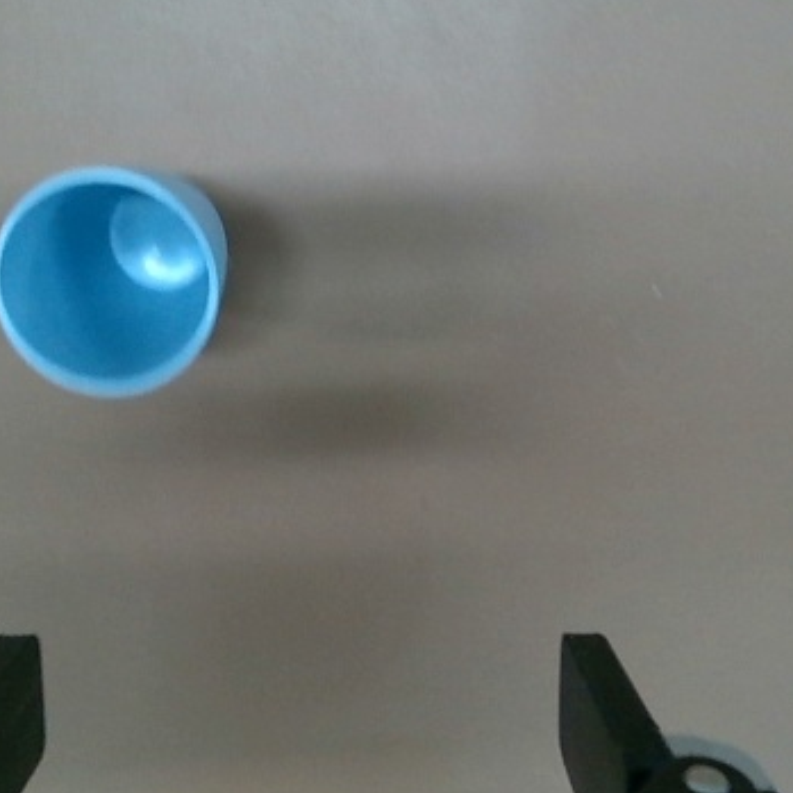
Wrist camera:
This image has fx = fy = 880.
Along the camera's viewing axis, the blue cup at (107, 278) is 16 in out.
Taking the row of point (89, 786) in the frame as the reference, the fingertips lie above it.
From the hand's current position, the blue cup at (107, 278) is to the left.
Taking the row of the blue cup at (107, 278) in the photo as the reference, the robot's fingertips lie below it.
